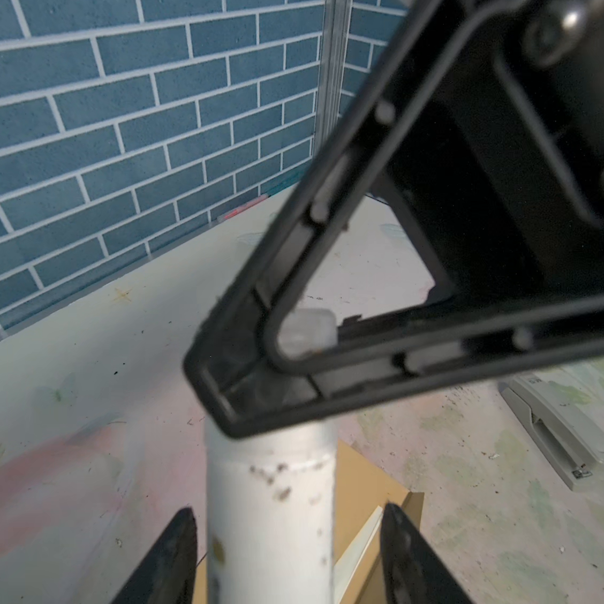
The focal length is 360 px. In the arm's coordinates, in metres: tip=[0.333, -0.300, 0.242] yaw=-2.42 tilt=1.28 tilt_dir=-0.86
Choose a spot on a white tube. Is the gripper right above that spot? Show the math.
White tube: pixel (269, 496)
Going straight down, the gripper lands at: (282, 522)
Gap right in the picture: about -0.004 m
Gap up in the picture: about -0.006 m (measured parallel to the ground, though from here the point appears above the landing spot)
Picture right, in the arm's axes = (cos(yaw), sin(yaw)) = (cos(-2.42), sin(-2.42)) = (-0.751, -0.661)
Picture up, in the arm's axes = (-sin(yaw), cos(yaw)) = (0.661, -0.751)
Move = gap right * picture right + gap up * picture up = -0.004 * (-0.751, -0.661) + (-0.006) * (0.661, -0.751) = (-0.001, 0.007) m
Target = tip + move = (0.333, -0.300) + (-0.001, 0.007) = (0.332, -0.293) m
Length of the move = sqrt((-0.001)^2 + 0.007^2) = 0.007 m
Lined up (within 0.02 m)? 0.007 < 0.02, so yes
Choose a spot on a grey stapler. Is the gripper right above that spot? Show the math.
Grey stapler: pixel (565, 434)
Going straight down, the gripper lands at: (282, 522)
Gap right in the picture: about 0.271 m
Gap up in the picture: about 0.135 m
Picture right, in the arm's axes = (cos(yaw), sin(yaw)) = (cos(-2.42), sin(-2.42)) = (-0.751, -0.661)
Picture up, in the arm's axes = (-sin(yaw), cos(yaw)) = (0.661, -0.751)
Move = gap right * picture right + gap up * picture up = 0.271 * (-0.751, -0.661) + 0.135 * (0.661, -0.751) = (-0.114, -0.281) m
Target = tip + move = (0.333, -0.300) + (-0.114, -0.281) = (0.219, -0.581) m
Length of the move = sqrt((-0.114)^2 + (-0.281)^2) = 0.303 m
Lined up (within 0.02 m)? 0.303 >= 0.02, so no
